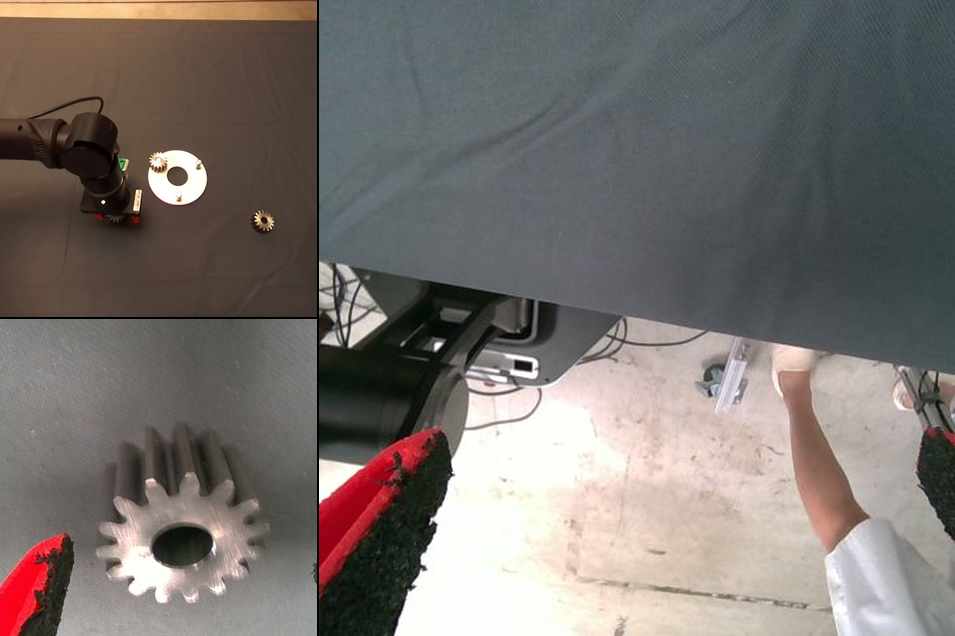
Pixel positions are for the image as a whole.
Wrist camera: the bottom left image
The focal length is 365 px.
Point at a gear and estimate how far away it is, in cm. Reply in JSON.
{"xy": [180, 538], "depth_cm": 8.7}
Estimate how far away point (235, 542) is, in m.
0.082
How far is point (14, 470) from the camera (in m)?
0.100
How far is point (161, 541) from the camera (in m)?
0.085
